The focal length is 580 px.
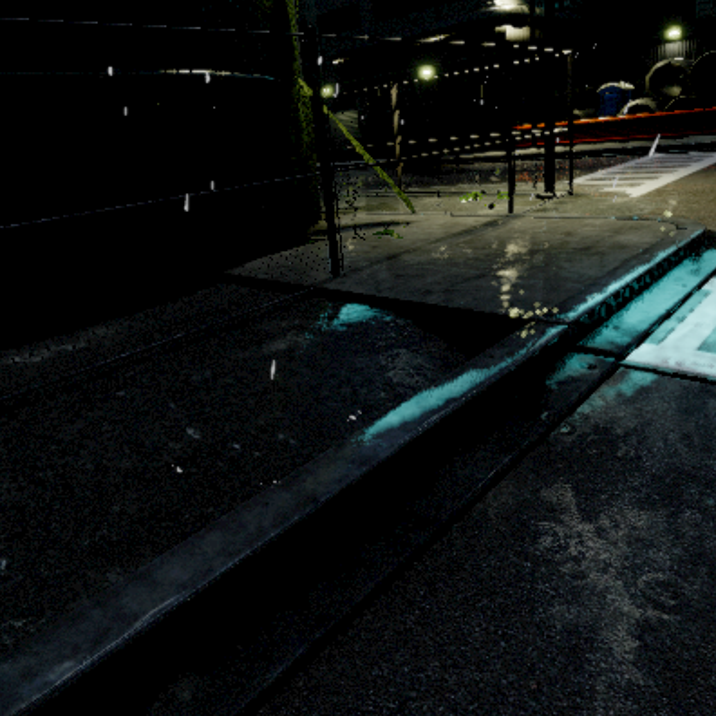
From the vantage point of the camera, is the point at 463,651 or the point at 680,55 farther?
the point at 680,55

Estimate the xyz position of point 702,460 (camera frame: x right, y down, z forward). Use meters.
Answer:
(1.99, 0.56, 3.63)

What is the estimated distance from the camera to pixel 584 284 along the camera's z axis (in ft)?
20.3

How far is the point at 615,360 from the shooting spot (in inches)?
190

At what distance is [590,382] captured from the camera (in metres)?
4.51

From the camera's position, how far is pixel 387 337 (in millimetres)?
5921

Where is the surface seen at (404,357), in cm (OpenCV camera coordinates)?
(43, -4, 566)

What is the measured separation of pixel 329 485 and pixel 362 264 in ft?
17.2

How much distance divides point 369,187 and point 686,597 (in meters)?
20.0

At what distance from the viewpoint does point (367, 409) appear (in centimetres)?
491

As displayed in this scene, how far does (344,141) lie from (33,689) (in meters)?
39.5

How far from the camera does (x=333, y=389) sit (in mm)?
5056

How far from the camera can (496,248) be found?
817 centimetres

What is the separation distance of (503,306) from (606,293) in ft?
3.25

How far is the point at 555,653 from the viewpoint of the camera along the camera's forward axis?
250 centimetres

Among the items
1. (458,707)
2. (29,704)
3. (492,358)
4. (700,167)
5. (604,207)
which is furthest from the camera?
(700,167)

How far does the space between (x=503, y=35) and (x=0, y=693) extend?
33714 mm

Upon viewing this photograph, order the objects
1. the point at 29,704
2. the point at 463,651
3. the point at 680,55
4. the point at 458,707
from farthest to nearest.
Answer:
the point at 680,55, the point at 463,651, the point at 458,707, the point at 29,704

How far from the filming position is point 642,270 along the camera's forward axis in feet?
21.0

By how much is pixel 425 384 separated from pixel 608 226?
5239 millimetres

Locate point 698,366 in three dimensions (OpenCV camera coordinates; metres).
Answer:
(2.65, 0.02, 4.80)

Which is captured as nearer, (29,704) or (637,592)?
(29,704)

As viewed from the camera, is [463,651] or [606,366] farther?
[606,366]
